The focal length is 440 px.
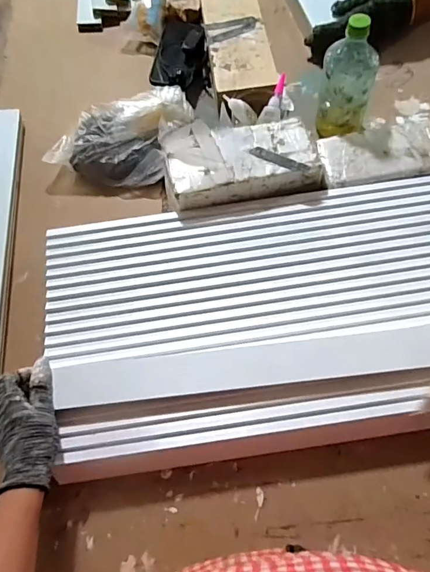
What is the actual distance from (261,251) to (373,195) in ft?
0.618

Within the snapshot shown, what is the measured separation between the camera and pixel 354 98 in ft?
2.206

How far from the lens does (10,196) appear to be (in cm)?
70.4

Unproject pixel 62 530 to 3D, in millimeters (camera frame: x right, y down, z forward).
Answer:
(-182, 289, 536)

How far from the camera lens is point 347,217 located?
2.160 ft

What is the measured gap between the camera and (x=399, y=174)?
0.663 meters

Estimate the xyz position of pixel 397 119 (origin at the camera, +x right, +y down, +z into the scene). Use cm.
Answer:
(32.7, -29.9, 77.9)

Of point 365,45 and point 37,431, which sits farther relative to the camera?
point 365,45

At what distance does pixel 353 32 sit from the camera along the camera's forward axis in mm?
608

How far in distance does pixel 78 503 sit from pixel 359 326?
0.418 metres

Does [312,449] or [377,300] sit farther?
[377,300]

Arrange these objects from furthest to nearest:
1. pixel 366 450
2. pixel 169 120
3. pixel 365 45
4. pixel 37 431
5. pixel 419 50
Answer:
pixel 419 50, pixel 169 120, pixel 365 45, pixel 366 450, pixel 37 431

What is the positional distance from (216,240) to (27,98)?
1.668 feet

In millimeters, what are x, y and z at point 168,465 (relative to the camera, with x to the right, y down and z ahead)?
(-58, 224, 561)

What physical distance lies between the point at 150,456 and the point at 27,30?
89.6cm

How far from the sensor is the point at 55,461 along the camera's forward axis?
51.9cm

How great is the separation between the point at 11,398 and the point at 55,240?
9.13 inches

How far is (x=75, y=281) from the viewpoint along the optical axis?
620 mm

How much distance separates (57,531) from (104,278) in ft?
1.041

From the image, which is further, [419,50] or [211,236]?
[419,50]

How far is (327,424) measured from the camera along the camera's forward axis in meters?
0.556

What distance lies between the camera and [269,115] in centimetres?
73.4

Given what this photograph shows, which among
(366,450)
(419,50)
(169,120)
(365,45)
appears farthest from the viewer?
(419,50)
